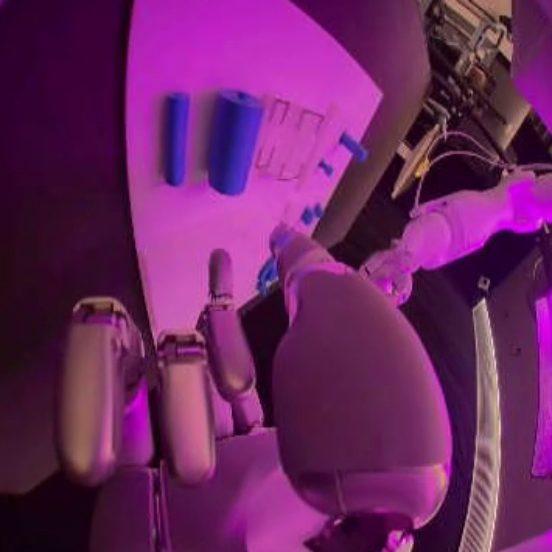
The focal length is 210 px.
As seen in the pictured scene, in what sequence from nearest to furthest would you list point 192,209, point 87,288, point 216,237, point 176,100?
point 176,100 < point 87,288 < point 192,209 < point 216,237

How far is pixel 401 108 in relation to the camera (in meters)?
0.418

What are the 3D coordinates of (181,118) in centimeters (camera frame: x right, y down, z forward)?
(-5.5, -7.7, 10.6)

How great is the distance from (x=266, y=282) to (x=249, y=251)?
0.346 feet

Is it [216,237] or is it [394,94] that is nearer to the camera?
[216,237]

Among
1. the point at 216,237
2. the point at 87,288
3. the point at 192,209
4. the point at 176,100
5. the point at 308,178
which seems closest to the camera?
the point at 176,100

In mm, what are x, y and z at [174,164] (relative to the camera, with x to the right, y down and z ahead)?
(-65, -60, 122)

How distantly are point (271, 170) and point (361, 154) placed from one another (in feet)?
0.495

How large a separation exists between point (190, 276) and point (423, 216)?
1.498 ft

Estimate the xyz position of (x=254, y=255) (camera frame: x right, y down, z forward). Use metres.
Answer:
(-0.035, -0.026, 0.339)

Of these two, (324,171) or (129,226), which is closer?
(129,226)

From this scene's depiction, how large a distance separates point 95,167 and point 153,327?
0.176 m

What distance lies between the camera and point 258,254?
34.9 centimetres

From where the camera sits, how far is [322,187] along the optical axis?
362mm

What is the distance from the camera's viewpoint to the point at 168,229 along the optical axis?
0.171 meters

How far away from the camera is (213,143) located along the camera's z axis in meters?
0.142

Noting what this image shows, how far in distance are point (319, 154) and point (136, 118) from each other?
9.48 inches

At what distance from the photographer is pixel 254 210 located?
260 mm

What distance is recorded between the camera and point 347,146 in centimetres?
28.6

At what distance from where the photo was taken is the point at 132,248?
0.498ft

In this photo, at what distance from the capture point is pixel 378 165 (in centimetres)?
57.5

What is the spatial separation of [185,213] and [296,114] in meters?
0.125

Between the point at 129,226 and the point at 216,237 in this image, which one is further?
the point at 216,237
